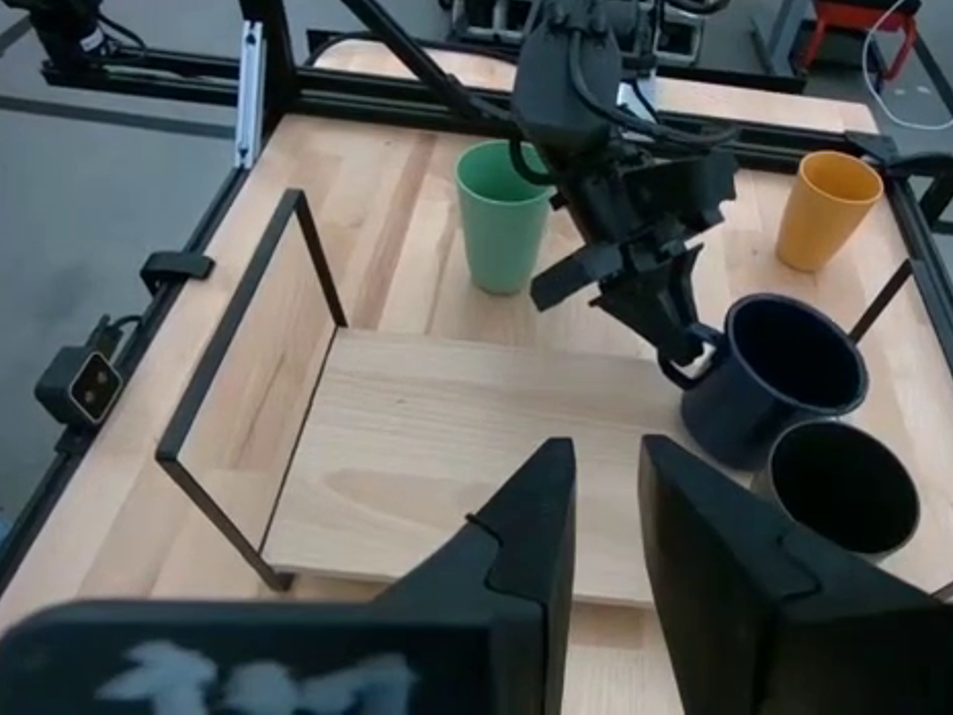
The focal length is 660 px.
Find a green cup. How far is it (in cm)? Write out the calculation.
Position in the image: (511, 242)
Opposite edges: (505, 142), (505, 293)
Size in pixels = 293 - 142 = 151 px
True size ≈ 13.6 cm
Depth = focal length × true size / size in pixels = 660 × 13.6 / 151 = 59.4 cm
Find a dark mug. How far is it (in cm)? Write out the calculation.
Position in the image: (794, 357)
Opposite edges: (682, 422), (839, 329)
Size in pixels = √((839 - 682)² + (422 - 329)²) = 182 px
True size ≈ 12.2 cm
Depth = focal length × true size / size in pixels = 660 × 12.2 / 182 = 44.2 cm
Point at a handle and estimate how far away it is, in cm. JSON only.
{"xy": [712, 337], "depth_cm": 44.8}
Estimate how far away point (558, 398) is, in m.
0.508
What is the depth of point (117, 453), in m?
0.494
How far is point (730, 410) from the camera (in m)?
0.426
